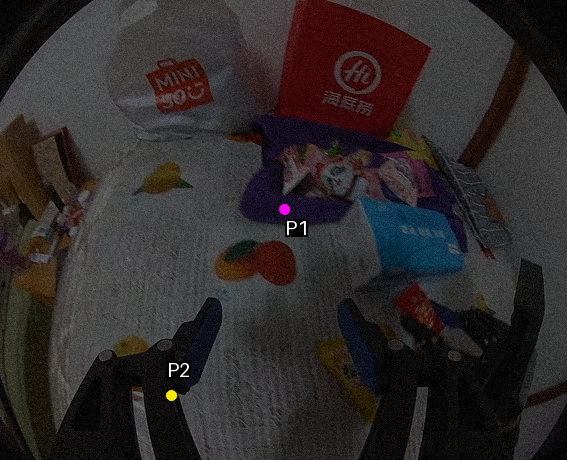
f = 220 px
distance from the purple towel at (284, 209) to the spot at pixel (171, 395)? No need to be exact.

20 centimeters

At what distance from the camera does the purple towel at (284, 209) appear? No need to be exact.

23 centimeters

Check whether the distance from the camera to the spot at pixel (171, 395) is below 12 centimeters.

Yes

